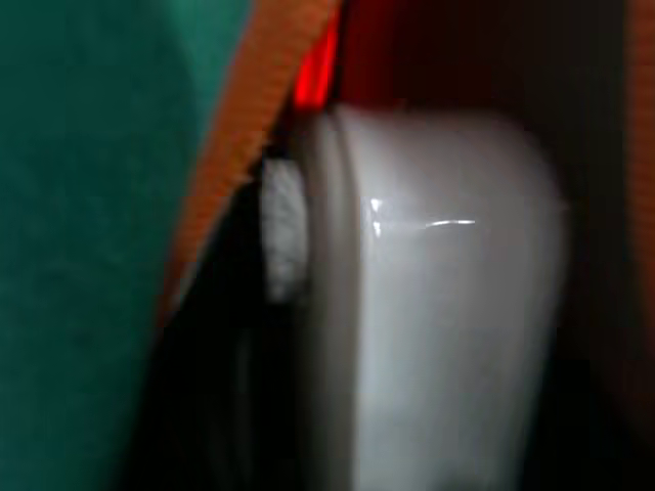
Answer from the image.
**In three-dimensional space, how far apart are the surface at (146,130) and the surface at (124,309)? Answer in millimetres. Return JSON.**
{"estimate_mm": 18}

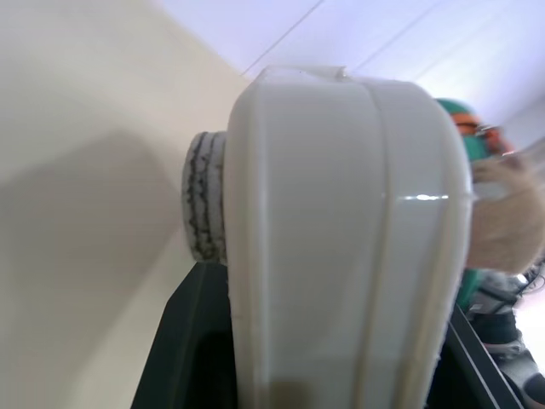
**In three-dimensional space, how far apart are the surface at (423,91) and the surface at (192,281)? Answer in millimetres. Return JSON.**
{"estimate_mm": 59}

